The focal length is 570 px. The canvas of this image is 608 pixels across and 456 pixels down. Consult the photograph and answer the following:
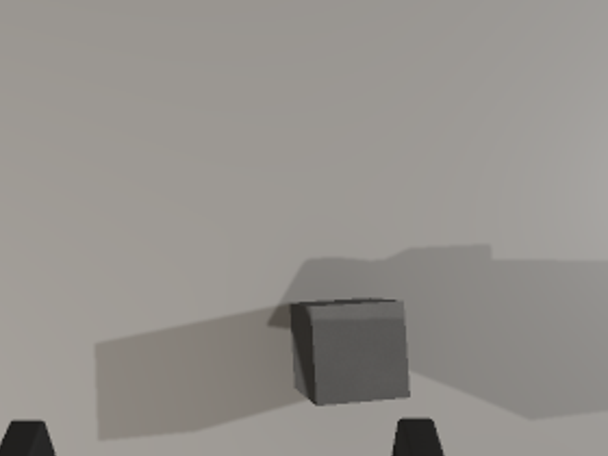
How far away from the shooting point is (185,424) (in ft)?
0.652

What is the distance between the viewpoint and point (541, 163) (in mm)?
243

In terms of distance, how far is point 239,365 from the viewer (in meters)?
0.205

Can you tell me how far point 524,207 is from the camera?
0.239 meters

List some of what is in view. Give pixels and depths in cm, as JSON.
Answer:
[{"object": "cube", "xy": [350, 350], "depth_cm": 18.4}]
